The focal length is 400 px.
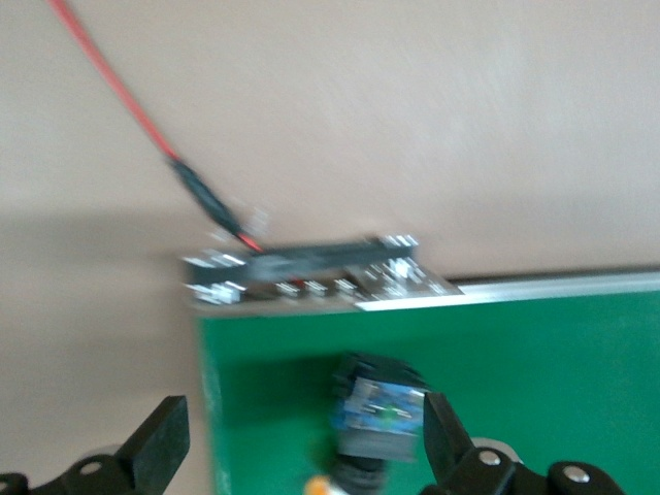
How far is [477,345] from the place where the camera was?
0.694 feet

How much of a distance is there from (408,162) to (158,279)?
172 mm

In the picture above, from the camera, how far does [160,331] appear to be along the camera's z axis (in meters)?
0.250

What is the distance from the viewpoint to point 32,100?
0.211 metres

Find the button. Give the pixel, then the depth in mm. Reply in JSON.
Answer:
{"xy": [380, 413], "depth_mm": 195}

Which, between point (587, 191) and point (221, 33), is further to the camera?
point (587, 191)

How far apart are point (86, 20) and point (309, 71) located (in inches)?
4.70

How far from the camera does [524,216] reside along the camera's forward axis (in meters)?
0.276

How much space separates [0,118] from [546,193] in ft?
1.088

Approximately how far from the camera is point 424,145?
25.3 centimetres

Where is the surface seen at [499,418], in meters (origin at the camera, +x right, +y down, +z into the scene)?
(0.094, 0.094, 0.224)

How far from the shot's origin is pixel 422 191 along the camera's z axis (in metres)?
0.259

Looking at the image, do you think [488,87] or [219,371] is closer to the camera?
[219,371]

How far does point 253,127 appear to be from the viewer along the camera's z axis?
23.3cm

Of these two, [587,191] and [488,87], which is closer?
[488,87]

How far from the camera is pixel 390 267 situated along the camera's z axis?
8.85 inches

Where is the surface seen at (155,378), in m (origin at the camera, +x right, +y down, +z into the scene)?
(-0.115, 0.082, 0.257)

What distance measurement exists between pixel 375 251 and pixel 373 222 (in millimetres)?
45
